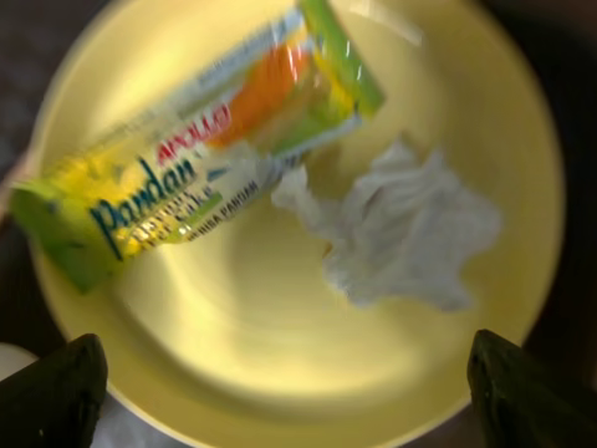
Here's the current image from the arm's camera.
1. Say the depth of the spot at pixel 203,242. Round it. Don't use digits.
Fifteen centimetres
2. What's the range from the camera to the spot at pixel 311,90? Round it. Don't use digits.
Fifteen centimetres
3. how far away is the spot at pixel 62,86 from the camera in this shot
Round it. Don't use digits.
Fourteen centimetres
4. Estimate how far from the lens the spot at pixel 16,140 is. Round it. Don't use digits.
Sixteen centimetres
